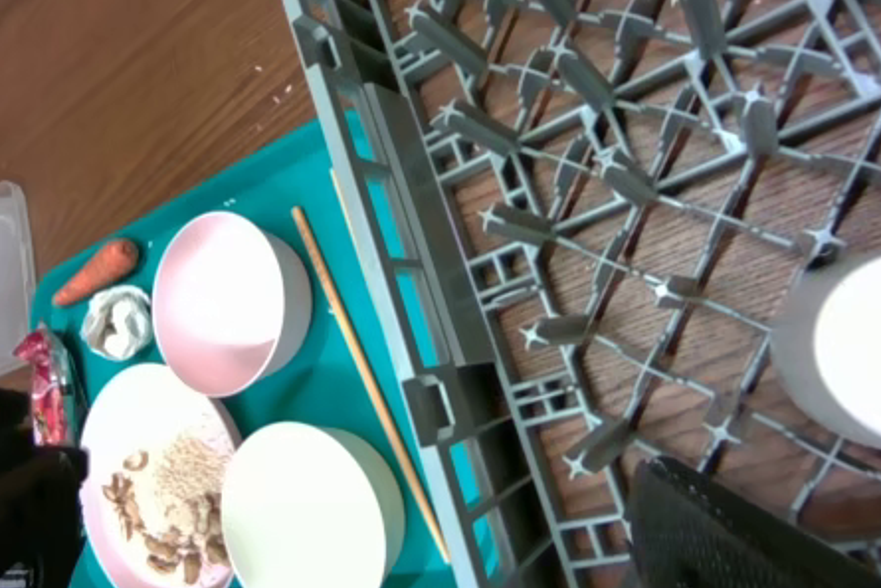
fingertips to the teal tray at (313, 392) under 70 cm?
Yes.
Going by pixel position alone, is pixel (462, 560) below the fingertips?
Yes.
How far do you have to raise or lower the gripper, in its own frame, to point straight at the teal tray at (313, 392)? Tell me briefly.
Move the gripper 19.0 cm down.
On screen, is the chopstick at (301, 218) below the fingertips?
No.
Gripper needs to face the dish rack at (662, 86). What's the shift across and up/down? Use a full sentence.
To point right at the dish rack at (662, 86), I need to shift 14.9 cm right and 1.7 cm up.
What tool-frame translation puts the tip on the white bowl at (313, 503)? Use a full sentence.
The arm brings its fingertips to the white bowl at (313, 503) by translating the gripper 2.5 cm left, 21.8 cm down and 21.0 cm forward.
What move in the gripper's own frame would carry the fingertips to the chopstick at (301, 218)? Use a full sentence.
The gripper should go 3.8 cm left, 8.8 cm down and 33.7 cm forward.
